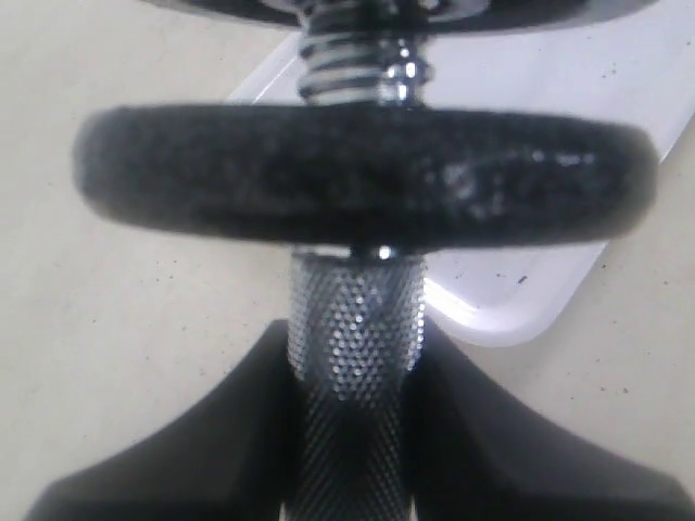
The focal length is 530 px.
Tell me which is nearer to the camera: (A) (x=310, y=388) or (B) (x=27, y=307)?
(A) (x=310, y=388)

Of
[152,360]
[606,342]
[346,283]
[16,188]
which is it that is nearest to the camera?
[346,283]

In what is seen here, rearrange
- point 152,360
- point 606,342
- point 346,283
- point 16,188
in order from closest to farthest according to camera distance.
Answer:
1. point 346,283
2. point 606,342
3. point 152,360
4. point 16,188

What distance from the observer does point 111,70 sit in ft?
1.161

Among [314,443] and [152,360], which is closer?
[314,443]

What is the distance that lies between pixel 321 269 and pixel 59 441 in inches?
8.27

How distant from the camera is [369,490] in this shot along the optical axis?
0.319 ft

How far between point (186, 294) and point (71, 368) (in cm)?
6.3

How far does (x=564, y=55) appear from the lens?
27.9 centimetres

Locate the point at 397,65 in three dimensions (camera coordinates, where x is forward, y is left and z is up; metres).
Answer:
(0.093, -0.009, 0.030)

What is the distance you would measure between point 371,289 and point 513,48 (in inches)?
9.46

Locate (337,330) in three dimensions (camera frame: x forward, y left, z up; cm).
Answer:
(9.5, 0.1, -1.7)

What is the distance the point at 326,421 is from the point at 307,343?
1.4 centimetres

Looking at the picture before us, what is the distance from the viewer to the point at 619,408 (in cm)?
20.3

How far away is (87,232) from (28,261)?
35 millimetres

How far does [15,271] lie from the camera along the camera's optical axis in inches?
11.43

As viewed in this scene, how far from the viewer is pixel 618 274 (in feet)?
0.739

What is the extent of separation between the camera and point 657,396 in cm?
20.2

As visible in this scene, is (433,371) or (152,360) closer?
(433,371)

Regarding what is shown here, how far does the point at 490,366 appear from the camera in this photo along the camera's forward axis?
21.8 cm

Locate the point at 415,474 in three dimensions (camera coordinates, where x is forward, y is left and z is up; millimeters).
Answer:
(103, -13, -45)

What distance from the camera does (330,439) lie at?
0.317 ft

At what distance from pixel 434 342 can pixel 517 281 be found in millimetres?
133
